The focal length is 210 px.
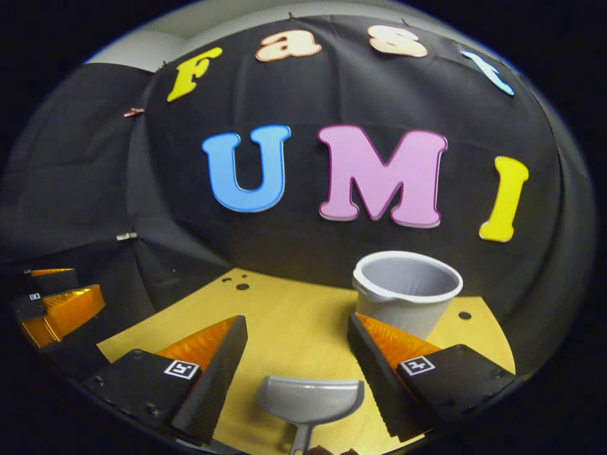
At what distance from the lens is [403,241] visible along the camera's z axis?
18.74 inches

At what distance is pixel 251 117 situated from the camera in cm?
47.0

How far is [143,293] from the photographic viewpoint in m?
0.624

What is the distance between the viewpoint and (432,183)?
39.9 cm

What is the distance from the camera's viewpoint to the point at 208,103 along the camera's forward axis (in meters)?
0.476

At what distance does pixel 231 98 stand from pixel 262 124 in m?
0.157

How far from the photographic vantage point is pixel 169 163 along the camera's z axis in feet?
2.010

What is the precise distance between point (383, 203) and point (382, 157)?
0.404ft

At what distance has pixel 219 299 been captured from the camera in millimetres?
534

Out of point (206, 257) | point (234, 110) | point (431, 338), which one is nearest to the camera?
point (431, 338)

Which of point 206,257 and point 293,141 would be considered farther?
point 206,257

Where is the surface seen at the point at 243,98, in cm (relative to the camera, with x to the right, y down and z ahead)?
(-16.4, -42.2, 45.2)

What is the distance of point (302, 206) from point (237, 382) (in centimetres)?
49.5

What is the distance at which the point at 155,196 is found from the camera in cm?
65.0

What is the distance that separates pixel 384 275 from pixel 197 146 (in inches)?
27.01

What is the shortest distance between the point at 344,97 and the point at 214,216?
0.568 meters

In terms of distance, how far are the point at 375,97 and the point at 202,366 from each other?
569 millimetres

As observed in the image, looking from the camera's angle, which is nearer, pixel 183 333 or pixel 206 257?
pixel 183 333

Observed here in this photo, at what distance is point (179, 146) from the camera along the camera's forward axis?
0.570 meters

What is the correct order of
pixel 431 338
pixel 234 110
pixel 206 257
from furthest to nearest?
1. pixel 206 257
2. pixel 234 110
3. pixel 431 338

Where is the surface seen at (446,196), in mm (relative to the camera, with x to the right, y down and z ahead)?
(347, -88, 398)

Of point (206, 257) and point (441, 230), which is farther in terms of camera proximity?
point (206, 257)

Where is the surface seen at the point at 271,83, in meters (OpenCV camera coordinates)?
(-0.080, -0.452, 0.419)
